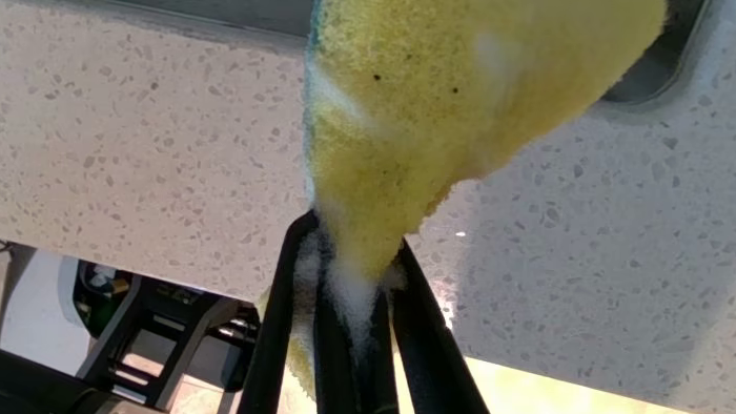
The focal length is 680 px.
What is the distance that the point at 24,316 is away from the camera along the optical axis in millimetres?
1037

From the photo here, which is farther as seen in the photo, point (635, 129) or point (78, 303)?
point (78, 303)

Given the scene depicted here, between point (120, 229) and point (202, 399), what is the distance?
98.8cm

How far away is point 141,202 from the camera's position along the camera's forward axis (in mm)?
258

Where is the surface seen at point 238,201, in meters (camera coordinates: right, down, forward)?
(-0.050, -0.002, 0.254)

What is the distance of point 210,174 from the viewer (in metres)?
0.251

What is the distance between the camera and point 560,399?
127.4cm

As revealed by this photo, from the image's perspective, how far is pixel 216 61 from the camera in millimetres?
236

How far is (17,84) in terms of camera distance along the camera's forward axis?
24.5cm

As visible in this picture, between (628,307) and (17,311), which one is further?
(17,311)

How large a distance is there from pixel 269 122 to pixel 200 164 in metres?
0.032

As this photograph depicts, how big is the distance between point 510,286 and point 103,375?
738mm

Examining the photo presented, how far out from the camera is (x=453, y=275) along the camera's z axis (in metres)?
0.253

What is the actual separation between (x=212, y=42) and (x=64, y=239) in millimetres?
104

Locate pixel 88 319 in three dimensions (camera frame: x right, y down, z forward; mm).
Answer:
(-442, 177, 1014)

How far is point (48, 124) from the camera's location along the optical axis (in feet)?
0.821

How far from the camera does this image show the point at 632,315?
0.824ft

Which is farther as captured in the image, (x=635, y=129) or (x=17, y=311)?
(x=17, y=311)

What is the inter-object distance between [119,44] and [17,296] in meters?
0.951

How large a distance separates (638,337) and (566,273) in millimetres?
36

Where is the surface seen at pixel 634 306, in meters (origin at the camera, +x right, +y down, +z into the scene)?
(0.092, 0.035, 0.250)
